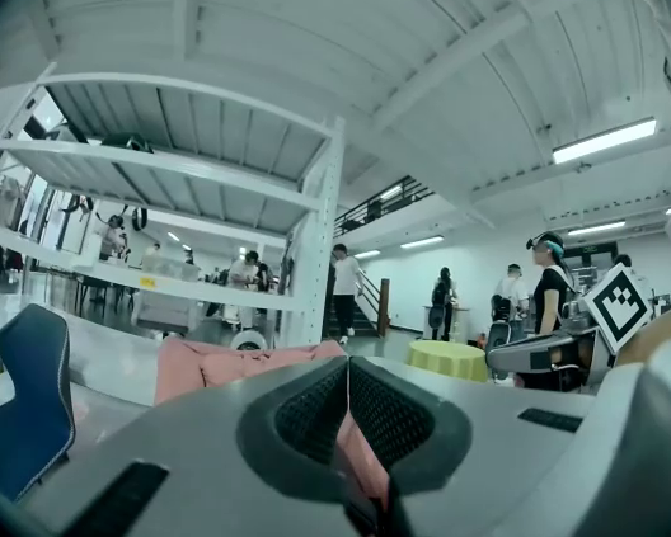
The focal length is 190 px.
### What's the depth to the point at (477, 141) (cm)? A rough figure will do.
The camera sees the point at (477, 141) at a depth of 163 cm.

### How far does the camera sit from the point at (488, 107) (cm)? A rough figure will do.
The distance between the lens and the point at (488, 107) is 117 cm.

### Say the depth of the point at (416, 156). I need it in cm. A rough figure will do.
Relative to the camera, the point at (416, 156) sits at a depth of 201 cm.

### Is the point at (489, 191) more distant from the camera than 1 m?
Yes.

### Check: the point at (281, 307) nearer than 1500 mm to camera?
Yes.

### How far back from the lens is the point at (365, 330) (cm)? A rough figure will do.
From the lens, the point at (365, 330) is about 385 cm away.

